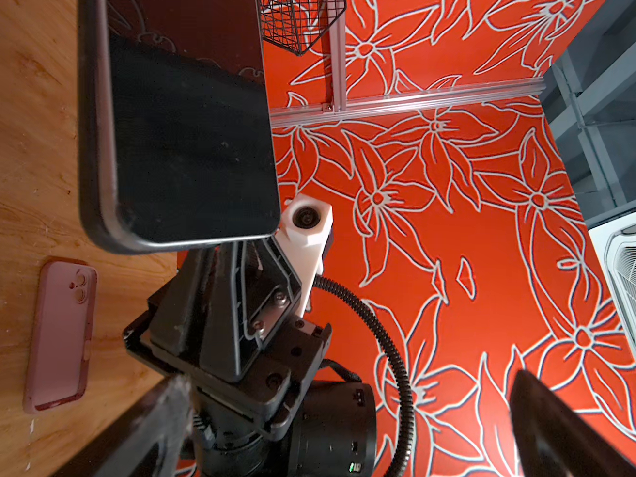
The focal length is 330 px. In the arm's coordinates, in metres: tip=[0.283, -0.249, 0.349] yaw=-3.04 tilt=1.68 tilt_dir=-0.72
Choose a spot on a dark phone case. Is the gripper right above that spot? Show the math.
Dark phone case: pixel (93, 124)
Where the gripper would land: left of the picture
Error right in the picture ≈ -0.079 m (as if seen from straight overhead; perspective puts the point's pixel right of the landing spot)
Error up in the picture ≈ -0.022 m
Picture right, in the arm's axes = (cos(yaw), sin(yaw)) = (cos(-3.04), sin(-3.04)) = (-0.995, -0.101)
Picture up, in the arm's axes = (-sin(yaw), cos(yaw)) = (0.101, -0.995)
Move = error right × picture right + error up × picture up = -0.079 × (-0.995, -0.101) + (-0.022) × (0.101, -0.995) = (0.076, 0.030) m
Goal = tip + move = (0.283, -0.249) + (0.076, 0.030) = (0.359, -0.219) m
Length of the move = √(0.076² + 0.030²) = 0.082 m
Lined up (within 0.02 m)? 0.082 ≥ 0.02, so no
